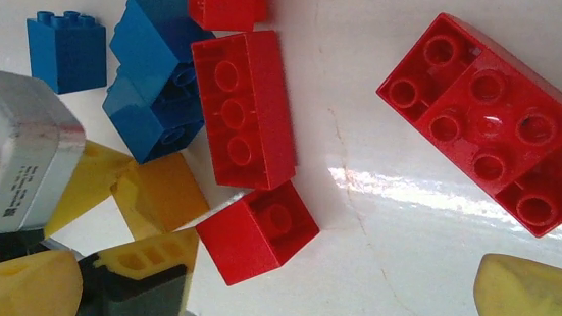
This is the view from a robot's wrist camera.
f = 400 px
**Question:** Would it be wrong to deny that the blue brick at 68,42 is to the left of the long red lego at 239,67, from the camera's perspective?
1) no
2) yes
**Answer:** 2) yes

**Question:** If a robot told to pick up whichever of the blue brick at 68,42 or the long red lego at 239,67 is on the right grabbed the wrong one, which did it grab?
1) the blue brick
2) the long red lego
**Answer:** 1) the blue brick

